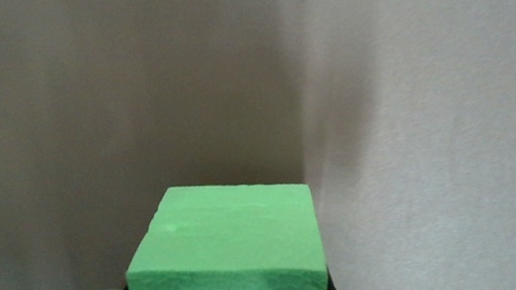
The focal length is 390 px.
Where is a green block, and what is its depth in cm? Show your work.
Location: (228, 276)
Edges: (128, 279), (326, 279)
Size in pixels = 326 - 128 = 198 px
Physical size ≈ 5.9 cm
Depth = focal length · physical size / size in pixels = 390 · 5.9 / 198 = 11.6 cm
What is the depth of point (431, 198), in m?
0.17
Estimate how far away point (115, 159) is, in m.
0.19
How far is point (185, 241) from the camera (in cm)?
13.0
